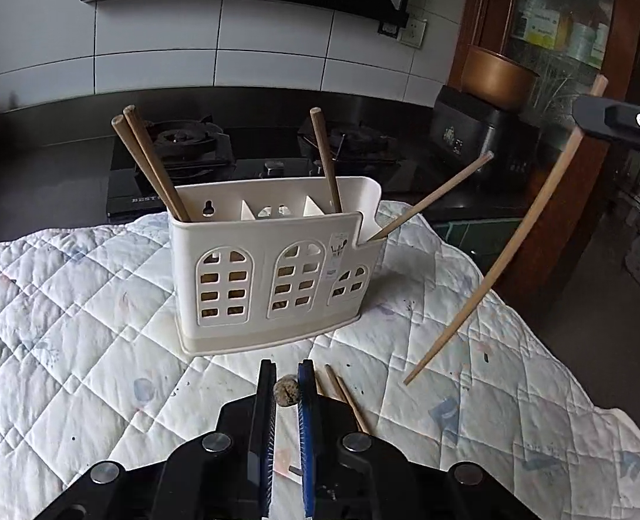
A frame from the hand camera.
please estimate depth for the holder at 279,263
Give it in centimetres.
28.0 cm
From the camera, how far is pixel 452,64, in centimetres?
114.5 cm
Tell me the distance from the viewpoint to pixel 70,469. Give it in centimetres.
18.9 cm
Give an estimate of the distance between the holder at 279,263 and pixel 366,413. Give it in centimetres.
15.1 cm
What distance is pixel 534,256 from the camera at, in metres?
1.012 m
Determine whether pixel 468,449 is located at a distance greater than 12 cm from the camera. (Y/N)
Y
